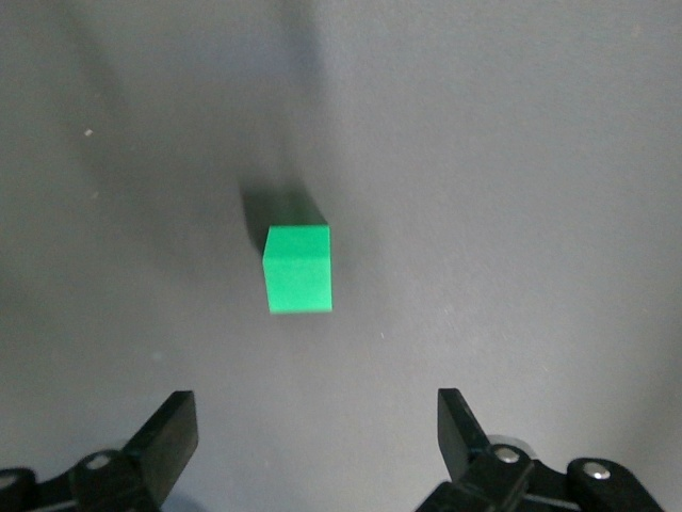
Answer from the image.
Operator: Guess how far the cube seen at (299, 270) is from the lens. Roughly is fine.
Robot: Approx. 21 cm.
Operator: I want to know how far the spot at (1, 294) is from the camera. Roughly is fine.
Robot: Approx. 25 cm.
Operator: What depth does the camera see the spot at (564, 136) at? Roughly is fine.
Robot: Approx. 21 cm.
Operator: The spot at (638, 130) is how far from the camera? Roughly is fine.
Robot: Approx. 21 cm.
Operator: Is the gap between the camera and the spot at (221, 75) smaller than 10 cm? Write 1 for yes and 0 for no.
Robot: 0
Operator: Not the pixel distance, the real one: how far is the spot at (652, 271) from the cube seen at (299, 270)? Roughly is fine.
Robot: Approx. 23 cm.
